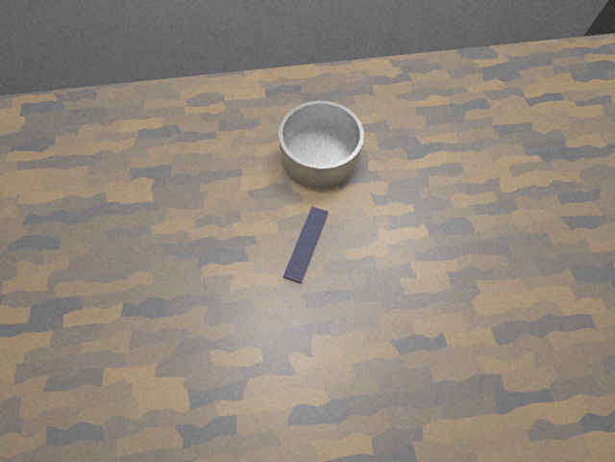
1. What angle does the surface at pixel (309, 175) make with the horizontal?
roughly 87 degrees
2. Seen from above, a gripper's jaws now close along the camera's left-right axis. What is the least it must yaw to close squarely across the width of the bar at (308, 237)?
roughly 19 degrees
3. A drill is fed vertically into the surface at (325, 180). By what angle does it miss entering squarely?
roughly 85 degrees
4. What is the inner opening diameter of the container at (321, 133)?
roughly 6 cm
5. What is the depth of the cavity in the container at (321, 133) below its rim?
roughly 3 cm
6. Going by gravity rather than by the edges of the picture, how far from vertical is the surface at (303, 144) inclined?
roughly 90 degrees
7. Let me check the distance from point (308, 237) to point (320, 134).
roughly 10 cm
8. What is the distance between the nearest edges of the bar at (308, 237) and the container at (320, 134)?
roughly 2 cm
